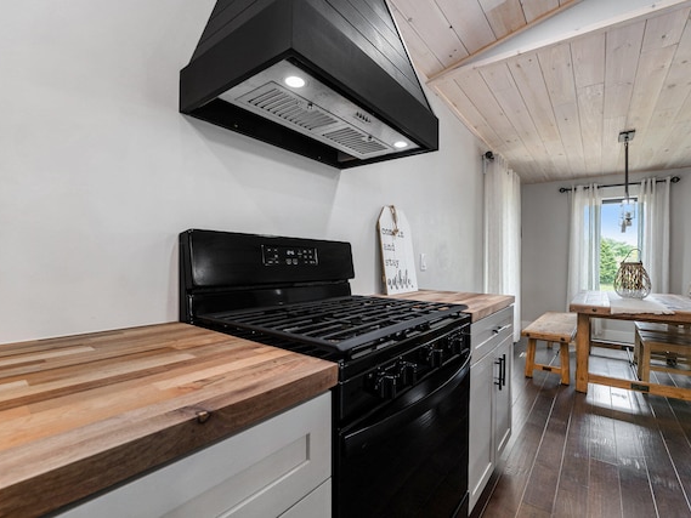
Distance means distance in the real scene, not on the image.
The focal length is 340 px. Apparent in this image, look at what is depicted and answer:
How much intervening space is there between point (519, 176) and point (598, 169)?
0.95 metres

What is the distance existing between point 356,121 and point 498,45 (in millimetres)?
1431

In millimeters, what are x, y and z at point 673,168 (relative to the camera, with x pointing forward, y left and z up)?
(4215, -4283, 1185)

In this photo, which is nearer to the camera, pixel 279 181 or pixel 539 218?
pixel 279 181

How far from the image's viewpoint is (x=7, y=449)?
0.36 m

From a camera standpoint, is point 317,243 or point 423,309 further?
point 317,243

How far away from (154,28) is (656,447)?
3.10 metres

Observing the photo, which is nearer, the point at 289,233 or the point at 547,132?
the point at 289,233

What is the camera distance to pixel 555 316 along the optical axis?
372 cm

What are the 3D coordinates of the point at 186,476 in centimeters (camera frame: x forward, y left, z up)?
(46, 21, -29)

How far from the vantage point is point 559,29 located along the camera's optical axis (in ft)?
5.89

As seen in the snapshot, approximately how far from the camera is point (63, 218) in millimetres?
875

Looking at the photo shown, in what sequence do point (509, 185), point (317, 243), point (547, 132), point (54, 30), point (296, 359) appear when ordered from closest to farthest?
point (296, 359) < point (54, 30) < point (317, 243) < point (547, 132) < point (509, 185)

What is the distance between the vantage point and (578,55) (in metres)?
1.95

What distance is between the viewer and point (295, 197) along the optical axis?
4.76 feet

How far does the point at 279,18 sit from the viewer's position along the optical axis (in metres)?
0.79

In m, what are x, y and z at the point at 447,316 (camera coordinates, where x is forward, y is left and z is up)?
(1.13, -0.35, -0.19)

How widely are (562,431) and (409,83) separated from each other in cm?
227

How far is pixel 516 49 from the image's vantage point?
193 cm

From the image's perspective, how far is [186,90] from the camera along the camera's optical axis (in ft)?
3.44

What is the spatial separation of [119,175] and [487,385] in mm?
1591

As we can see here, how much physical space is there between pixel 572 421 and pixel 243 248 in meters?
2.45

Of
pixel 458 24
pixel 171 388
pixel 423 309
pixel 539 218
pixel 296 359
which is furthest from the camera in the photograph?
pixel 539 218
